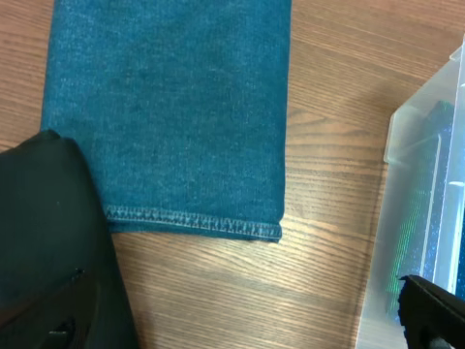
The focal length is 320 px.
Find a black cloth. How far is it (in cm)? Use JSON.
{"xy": [23, 231], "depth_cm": 22.7}
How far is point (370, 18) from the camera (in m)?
0.406
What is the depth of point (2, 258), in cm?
22.7
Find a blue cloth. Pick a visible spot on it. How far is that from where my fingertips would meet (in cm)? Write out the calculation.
Where the fingertips would meet: pixel (244, 286), depth ≈ 9.5 cm
Blue cloth: pixel (165, 95), depth ≈ 28.3 cm
Ahead = object depth − fingertip depth = 28.3 − 9.5 = 18.8 cm
Right of the fingertips ≈ -7.3 cm
Down from the fingertips ≈ -10.5 cm
Total distance = √(ahead² + right² + down²) = √(18.8² + (-7.3)² + (-10.5)²) = 22.7 cm
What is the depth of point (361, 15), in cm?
40.5
